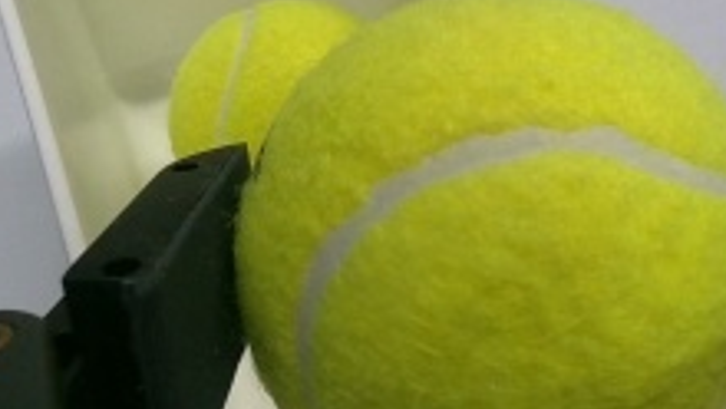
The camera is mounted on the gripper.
> In the actual world, the yellow tennis ball located at <506, 258> is how far from point <169, 295>? I need it in cm. Answer in JSON.
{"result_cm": 3.7}
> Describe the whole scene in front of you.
A fuzzy yellow tennis ball with a pale curved seam fills much of the view, right beside a black gripper finger. A second tennis ball is partly hidden behind it. The background looks like the inside of a pale, cream-coloured container.
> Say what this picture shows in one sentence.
A black gripper finger is up against a yellow tennis ball, with another tennis ball behind it in a pale container.
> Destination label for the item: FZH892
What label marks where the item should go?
The item should go to the place labelled FZH892.
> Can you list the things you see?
Tennis balls, a black gripper finger, a pale container
